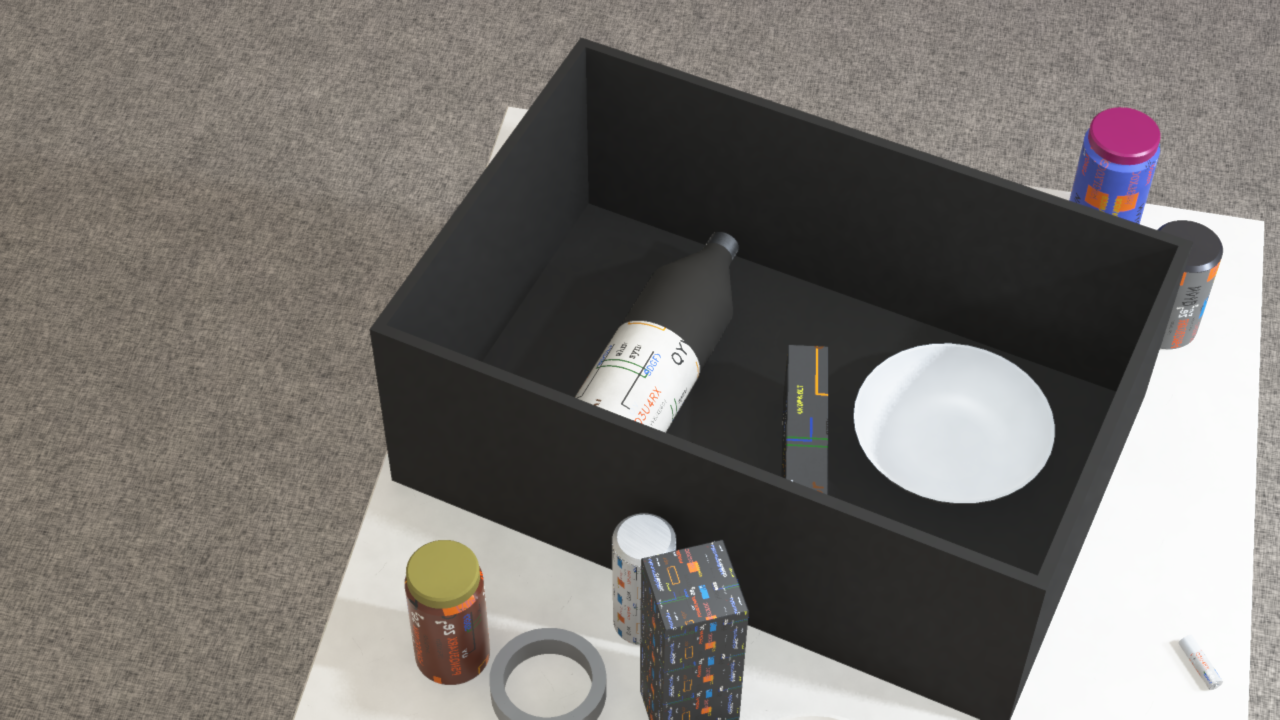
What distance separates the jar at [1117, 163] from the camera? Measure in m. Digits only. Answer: 2.04
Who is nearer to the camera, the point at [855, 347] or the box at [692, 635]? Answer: box at [692, 635]
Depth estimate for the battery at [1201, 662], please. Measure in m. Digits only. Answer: 1.84
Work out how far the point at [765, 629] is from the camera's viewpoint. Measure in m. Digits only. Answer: 1.87
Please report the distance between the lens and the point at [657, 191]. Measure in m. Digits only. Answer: 2.12
